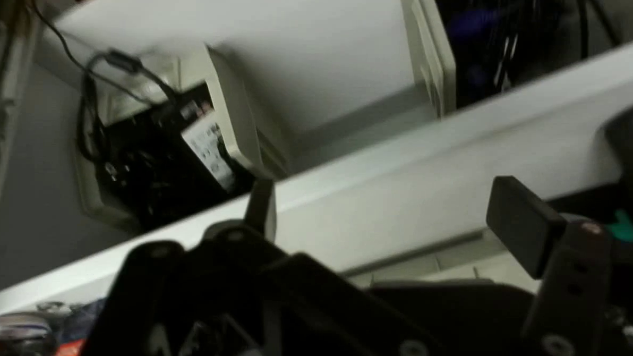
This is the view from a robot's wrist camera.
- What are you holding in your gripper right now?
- Nothing that can be seen.
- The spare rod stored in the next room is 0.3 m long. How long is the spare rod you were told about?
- 0.3 m
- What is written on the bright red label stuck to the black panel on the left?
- The label on that black panel is white, not red, and its text is too blurry to read.
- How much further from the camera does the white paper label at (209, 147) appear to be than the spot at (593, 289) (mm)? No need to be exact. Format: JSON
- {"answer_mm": 352}
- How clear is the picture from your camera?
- It is blurry and rather dim, so fine details are hard to make out.
